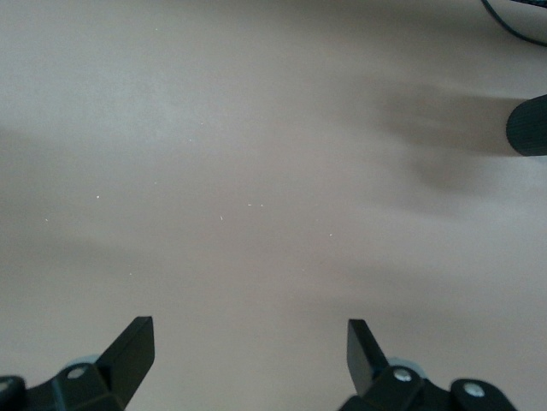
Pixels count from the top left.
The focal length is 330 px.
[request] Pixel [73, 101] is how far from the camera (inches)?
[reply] 22.1 inches
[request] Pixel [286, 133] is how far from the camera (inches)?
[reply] 22.2 inches
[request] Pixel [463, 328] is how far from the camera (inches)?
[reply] 23.6 inches
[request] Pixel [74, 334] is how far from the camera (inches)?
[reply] 23.8 inches
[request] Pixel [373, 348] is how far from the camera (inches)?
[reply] 4.8 inches
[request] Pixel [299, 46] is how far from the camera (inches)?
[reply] 21.6 inches
